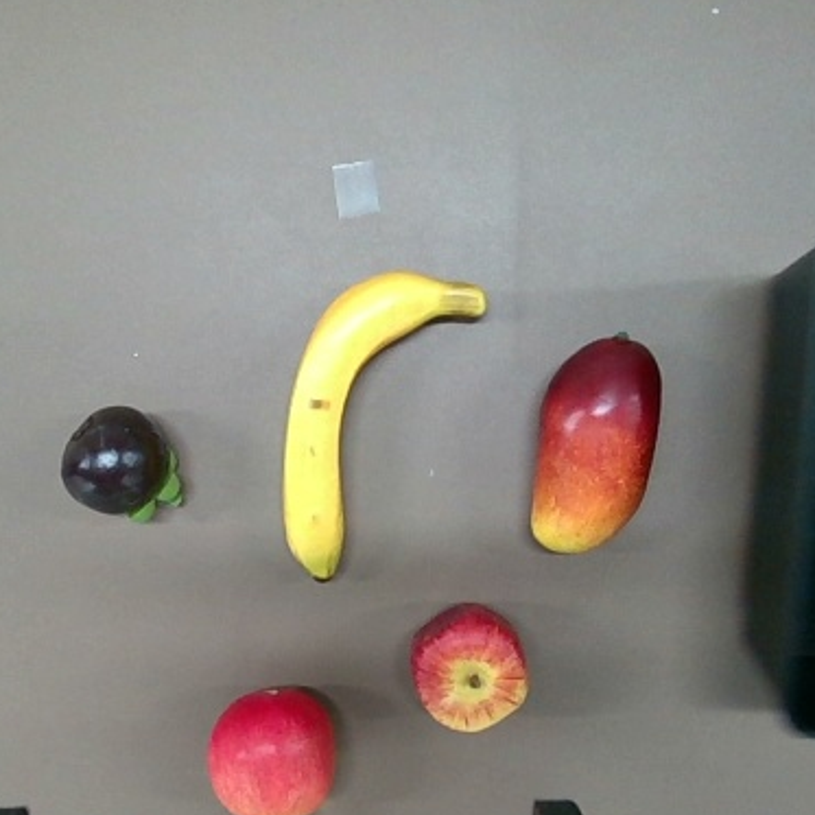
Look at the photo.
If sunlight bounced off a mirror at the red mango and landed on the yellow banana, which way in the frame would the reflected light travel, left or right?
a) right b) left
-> b
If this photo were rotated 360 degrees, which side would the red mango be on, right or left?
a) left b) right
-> b
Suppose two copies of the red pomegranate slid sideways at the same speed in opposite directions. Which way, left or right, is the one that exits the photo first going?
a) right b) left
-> b
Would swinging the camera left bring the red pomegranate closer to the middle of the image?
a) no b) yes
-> b
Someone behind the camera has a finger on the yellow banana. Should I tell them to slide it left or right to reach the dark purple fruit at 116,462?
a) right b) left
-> b
